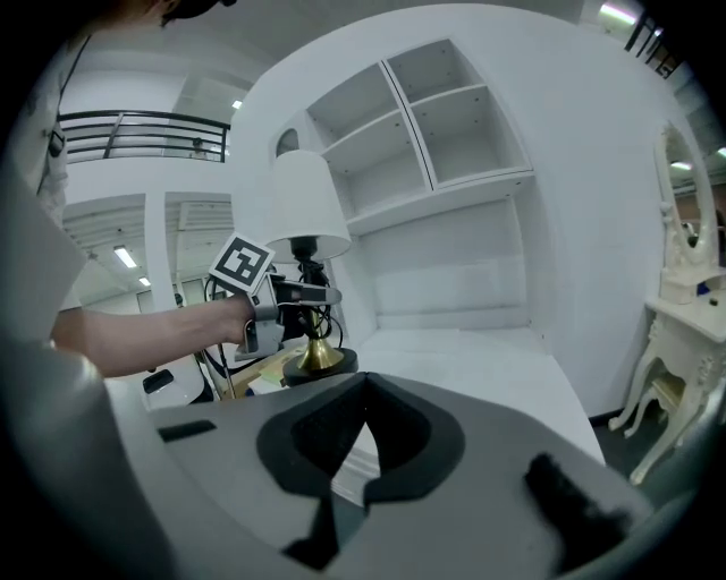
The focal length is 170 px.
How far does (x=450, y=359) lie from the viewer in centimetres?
50.7

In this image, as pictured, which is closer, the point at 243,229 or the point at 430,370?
the point at 430,370

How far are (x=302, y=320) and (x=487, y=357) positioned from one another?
21.92 inches

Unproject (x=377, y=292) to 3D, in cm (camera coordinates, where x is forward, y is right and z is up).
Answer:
(89.7, 6.5, -2.4)

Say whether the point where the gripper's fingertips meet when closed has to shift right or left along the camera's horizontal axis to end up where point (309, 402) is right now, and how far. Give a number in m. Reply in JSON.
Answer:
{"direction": "left", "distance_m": 0.018}

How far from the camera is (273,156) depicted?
2.380 feet

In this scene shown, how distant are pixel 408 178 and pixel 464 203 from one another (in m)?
0.278

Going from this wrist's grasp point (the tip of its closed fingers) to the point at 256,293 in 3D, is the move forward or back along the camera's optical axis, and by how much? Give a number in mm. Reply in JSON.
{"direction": "forward", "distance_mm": 84}

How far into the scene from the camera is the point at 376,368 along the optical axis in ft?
1.837

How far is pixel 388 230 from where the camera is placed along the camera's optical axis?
0.792 meters

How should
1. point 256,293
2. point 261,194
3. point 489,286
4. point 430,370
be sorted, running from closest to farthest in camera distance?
point 256,293 → point 430,370 → point 489,286 → point 261,194

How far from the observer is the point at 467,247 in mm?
635

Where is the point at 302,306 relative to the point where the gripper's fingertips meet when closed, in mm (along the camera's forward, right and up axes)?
(141, -86, 26)

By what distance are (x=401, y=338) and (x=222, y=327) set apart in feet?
2.245

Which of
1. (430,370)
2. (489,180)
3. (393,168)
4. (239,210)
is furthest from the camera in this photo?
(239,210)

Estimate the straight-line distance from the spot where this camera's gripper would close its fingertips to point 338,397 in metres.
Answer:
0.029

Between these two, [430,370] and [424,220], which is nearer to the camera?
[430,370]

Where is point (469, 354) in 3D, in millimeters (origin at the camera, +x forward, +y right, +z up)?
(505, 351, -222)

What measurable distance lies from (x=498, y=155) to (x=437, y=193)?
1.237 ft

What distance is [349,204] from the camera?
0.818m

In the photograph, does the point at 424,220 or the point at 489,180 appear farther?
the point at 424,220

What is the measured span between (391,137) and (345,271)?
1.957 feet

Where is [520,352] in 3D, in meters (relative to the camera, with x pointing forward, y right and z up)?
(0.416, 0.496, -0.207)

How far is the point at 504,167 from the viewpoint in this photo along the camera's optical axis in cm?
44.4

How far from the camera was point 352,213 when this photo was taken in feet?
2.703

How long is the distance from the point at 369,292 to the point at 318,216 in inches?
26.40

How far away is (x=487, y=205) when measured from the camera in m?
0.560
